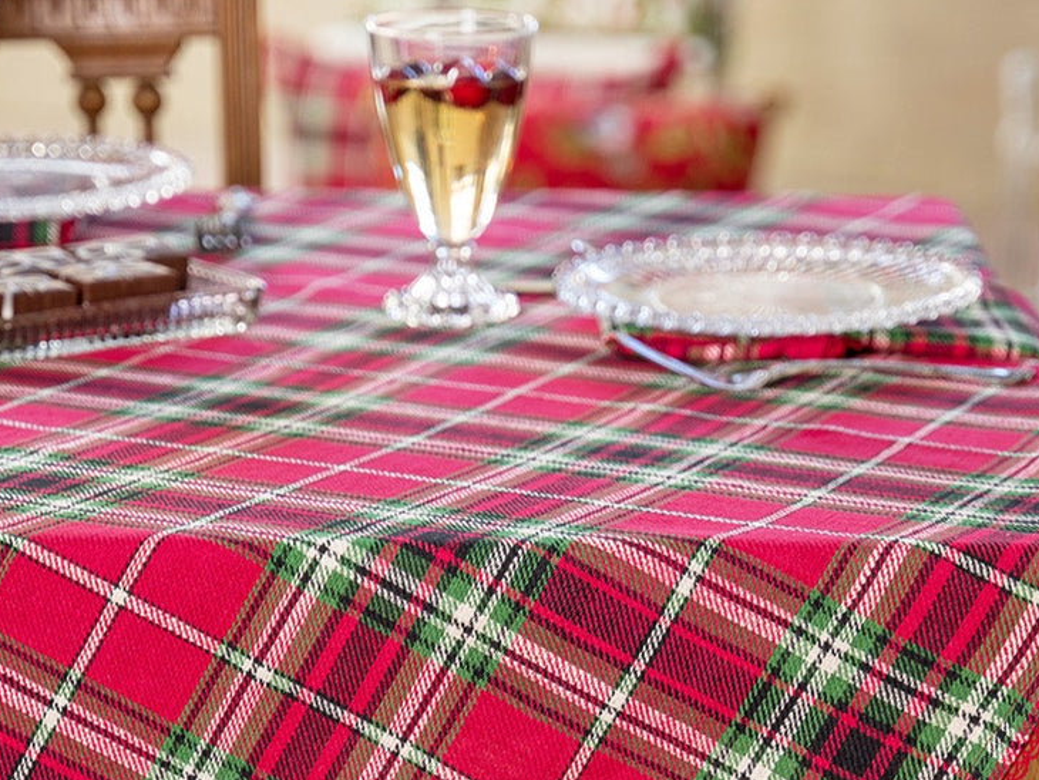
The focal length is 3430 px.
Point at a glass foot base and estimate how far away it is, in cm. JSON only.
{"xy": [450, 301], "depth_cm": 167.8}
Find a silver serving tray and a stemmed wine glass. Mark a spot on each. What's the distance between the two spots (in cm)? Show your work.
Silver serving tray: pixel (57, 326), depth ≈ 161.7 cm
Stemmed wine glass: pixel (450, 145), depth ≈ 165.1 cm
Offset across the image ≈ 20.5 cm
Depth offset = 165.1 - 161.7 = 3.4 cm
Distance = sqrt(offset across the image^2 + depth offset^2) = sqrt(20.5^2 + 3.4^2) = 20.8 cm
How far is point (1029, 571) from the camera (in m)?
1.353
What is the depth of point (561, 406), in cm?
153.9
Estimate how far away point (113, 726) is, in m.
1.361
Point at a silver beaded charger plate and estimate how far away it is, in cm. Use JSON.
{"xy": [766, 283], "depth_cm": 171.1}
